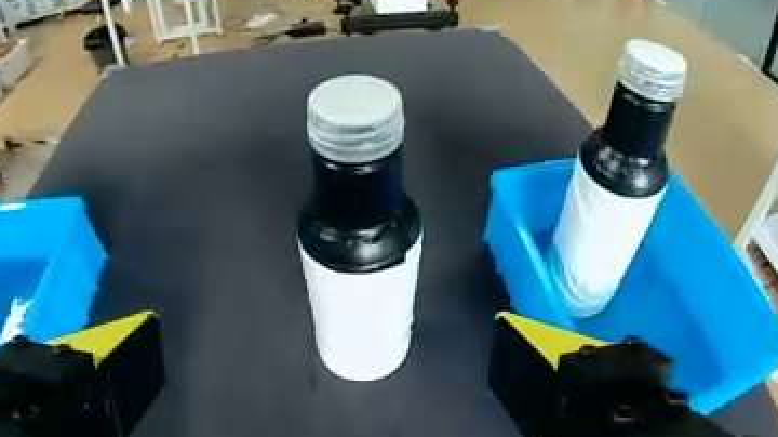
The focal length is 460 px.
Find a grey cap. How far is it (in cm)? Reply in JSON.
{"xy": [355, 111], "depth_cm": 18.0}
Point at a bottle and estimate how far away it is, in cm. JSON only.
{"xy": [619, 180], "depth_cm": 23.1}
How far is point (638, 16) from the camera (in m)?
2.897
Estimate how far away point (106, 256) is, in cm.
36.9
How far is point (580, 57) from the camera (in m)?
2.360
